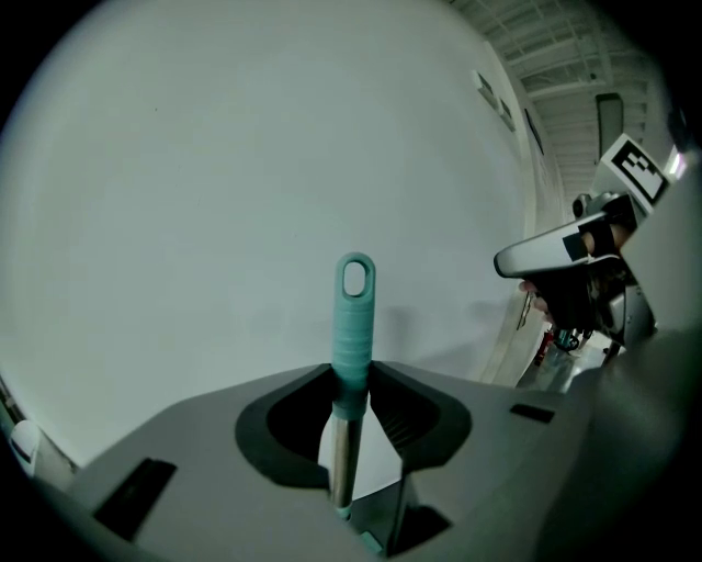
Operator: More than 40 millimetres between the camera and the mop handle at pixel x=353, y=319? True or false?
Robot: true
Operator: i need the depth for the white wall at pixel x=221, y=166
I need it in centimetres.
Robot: about 9.7 centimetres
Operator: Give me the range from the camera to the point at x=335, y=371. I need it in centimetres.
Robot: about 9.3 centimetres
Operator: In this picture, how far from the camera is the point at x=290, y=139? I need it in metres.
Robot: about 0.114 metres
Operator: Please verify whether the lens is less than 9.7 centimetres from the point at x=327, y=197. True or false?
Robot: false
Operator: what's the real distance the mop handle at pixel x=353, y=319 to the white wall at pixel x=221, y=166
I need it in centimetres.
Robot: about 15.7 centimetres
